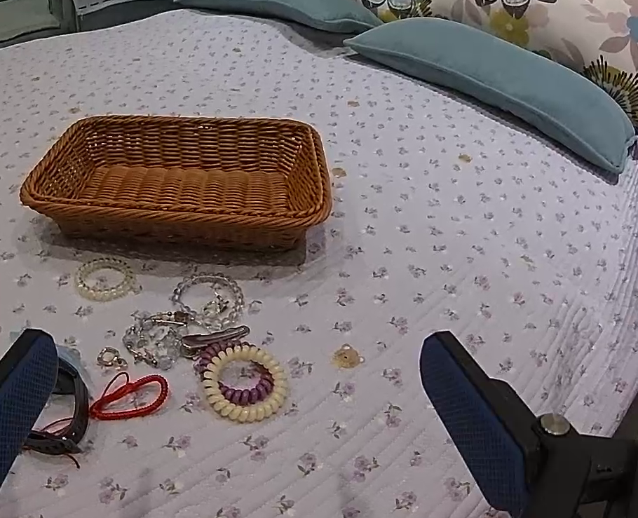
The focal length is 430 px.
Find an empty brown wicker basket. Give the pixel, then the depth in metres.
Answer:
[178, 181], 0.443 metres

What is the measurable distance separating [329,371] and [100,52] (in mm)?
905

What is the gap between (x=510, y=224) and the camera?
0.519 meters

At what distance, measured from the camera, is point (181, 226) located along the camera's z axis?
356 millimetres

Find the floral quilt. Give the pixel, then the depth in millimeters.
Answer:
[385,234], 443 millimeters

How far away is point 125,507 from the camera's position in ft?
0.658

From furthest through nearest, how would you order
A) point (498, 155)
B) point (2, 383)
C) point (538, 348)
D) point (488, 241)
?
1. point (498, 155)
2. point (488, 241)
3. point (538, 348)
4. point (2, 383)

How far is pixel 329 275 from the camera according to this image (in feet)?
1.266

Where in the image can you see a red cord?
[129, 393]

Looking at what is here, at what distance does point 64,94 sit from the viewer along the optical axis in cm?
62.2

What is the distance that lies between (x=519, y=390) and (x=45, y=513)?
341 mm

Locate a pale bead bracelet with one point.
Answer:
[106,280]

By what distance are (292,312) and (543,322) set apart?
23.7 cm

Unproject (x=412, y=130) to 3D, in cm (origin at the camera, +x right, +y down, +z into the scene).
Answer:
(15.6, -20.2, 66.5)

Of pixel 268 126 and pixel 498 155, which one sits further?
pixel 498 155

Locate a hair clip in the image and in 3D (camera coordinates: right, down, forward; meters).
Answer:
(214, 337), at (-0.076, 0.060, 0.314)

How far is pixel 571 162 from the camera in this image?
64.3 cm

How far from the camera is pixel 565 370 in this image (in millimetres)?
345

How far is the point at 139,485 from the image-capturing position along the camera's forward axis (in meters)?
0.213

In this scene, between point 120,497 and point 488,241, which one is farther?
point 488,241

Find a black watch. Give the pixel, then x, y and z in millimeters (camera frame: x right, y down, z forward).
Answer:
(67,409), at (-162, 107, 241)

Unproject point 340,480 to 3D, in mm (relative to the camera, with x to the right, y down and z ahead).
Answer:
(18, 137, 242)

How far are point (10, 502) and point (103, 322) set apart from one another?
0.539 ft
